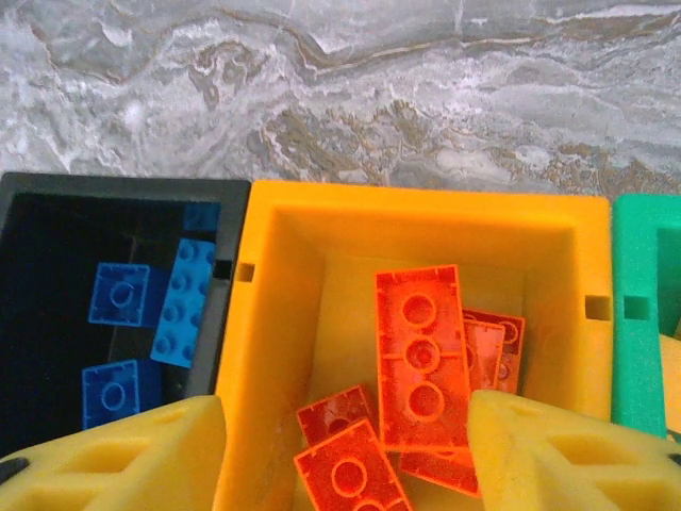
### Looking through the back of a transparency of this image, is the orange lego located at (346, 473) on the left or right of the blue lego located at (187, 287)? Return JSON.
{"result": "left"}

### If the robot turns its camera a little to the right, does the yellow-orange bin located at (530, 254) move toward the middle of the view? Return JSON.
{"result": "yes"}

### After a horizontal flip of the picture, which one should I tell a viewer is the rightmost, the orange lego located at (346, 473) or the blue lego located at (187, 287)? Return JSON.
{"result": "the blue lego"}

